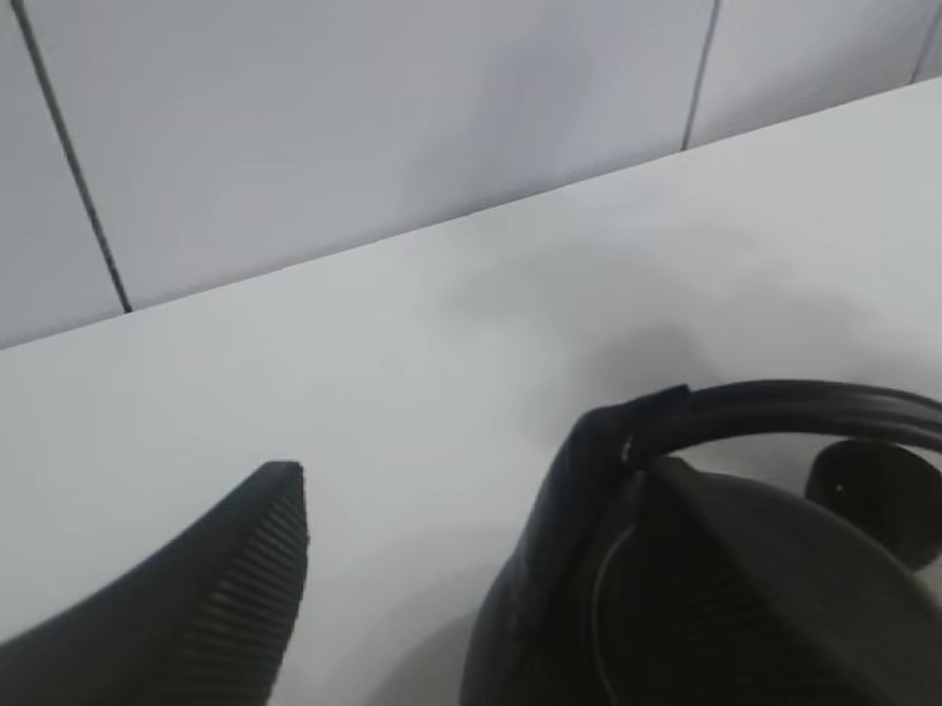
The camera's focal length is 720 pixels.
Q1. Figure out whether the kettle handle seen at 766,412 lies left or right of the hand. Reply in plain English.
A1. Right.

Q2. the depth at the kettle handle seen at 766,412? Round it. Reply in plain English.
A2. The kettle handle seen at 766,412 sits about 13 centimeters away.

